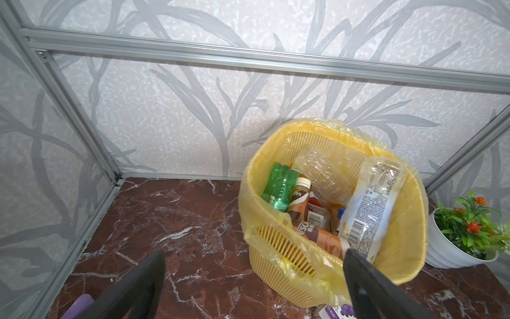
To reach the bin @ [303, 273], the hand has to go right.
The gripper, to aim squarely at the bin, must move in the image down.
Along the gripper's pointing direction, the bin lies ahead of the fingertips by 9.4 cm.
